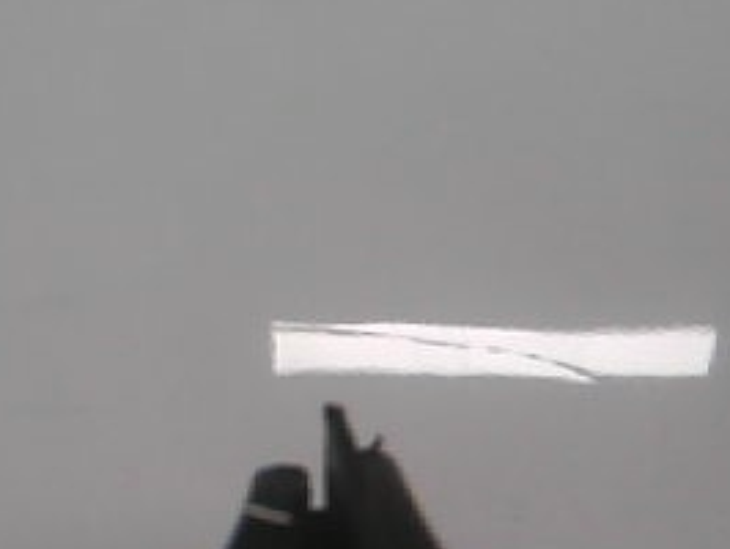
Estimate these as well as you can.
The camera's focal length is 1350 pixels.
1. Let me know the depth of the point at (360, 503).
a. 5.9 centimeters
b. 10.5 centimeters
b
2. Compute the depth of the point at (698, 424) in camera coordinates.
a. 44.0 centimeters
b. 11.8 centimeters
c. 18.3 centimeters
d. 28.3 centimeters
a
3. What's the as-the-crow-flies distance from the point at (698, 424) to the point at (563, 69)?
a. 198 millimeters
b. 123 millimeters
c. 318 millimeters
b
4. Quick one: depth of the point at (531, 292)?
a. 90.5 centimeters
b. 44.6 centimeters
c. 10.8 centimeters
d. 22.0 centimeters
b
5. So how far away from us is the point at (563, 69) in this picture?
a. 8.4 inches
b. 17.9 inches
b
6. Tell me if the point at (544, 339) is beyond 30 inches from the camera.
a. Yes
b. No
b
